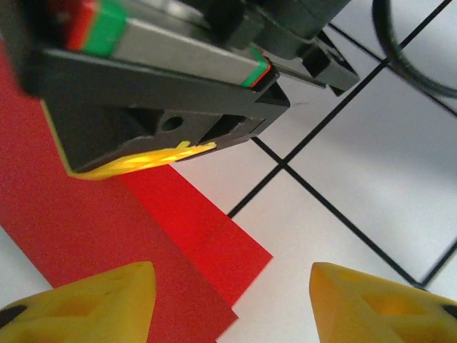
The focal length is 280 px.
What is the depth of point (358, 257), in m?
0.16
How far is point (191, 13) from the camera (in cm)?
4.5
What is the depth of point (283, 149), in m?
0.18
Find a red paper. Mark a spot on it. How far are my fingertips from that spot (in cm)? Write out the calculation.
Where the fingertips would meet: at (231, 276), depth ≈ 9.4 cm
Red paper: at (78, 229), depth ≈ 17.0 cm
Ahead = object depth − fingertip depth = 17.0 − 9.4 = 7.6 cm
Right of the fingertips ≈ -9.1 cm
Down from the fingertips ≈ 0.0 cm
Total distance = √(ahead² + right² + down²) = √(7.6² + (-9.1)² + 0.0²) = 11.9 cm
